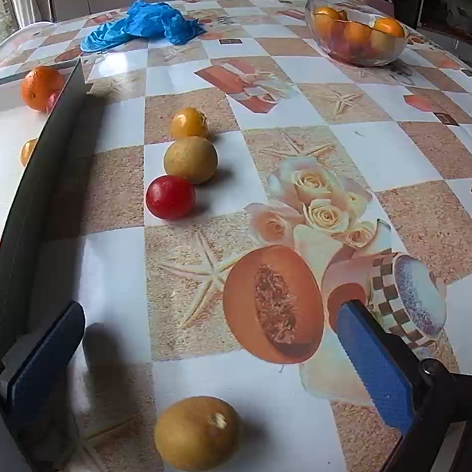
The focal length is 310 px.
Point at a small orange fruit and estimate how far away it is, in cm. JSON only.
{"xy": [188, 123], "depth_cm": 17.0}
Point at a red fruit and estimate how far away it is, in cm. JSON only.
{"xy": [170, 197], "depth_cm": 13.5}
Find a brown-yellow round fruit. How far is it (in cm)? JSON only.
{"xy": [197, 433], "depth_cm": 6.9}
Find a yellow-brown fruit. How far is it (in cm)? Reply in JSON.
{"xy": [191, 160], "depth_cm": 14.7}
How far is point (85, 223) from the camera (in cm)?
14.8
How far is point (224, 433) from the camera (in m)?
0.071
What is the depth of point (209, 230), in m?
0.142
